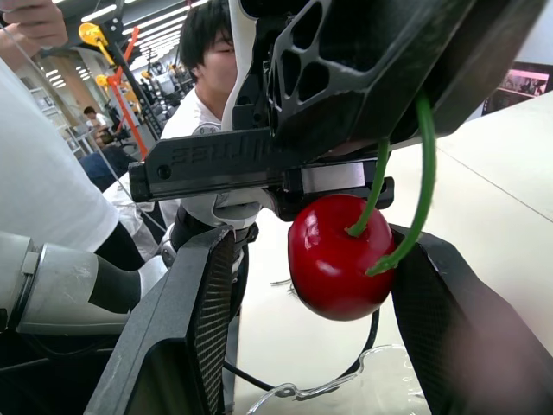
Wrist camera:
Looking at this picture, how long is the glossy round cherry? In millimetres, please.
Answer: Measured along its longest side, the glossy round cherry is about 31 millimeters.
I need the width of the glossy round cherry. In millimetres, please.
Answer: Width-wise, the glossy round cherry comes in at 22 millimeters.
